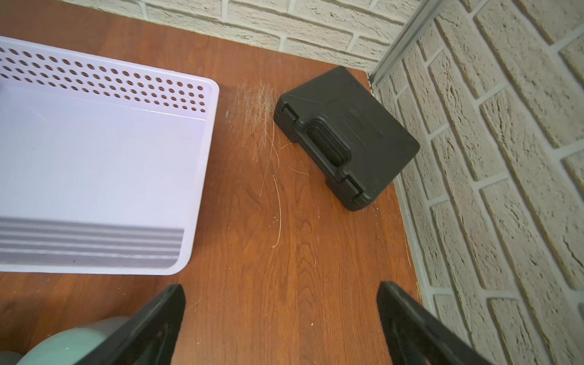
Please compute the straight-line distance between the point at 508,146 and the point at 64,345. I need it in millimetres.
Answer: About 563 mm.
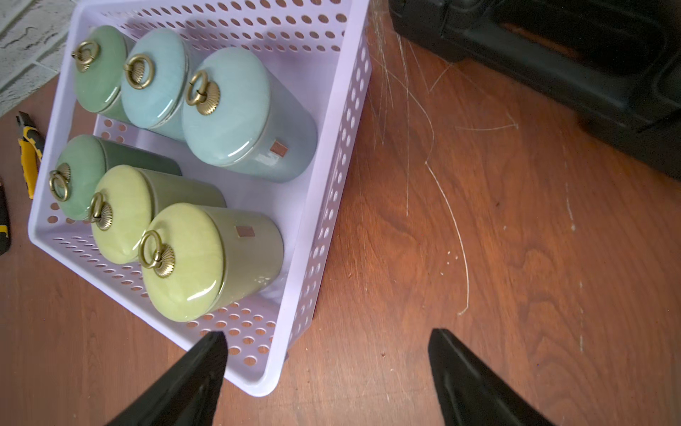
Please compute the straight-line distance between the point at 419,390 and the point at 180,372. I need it in millimetres.
Answer: About 181 mm.
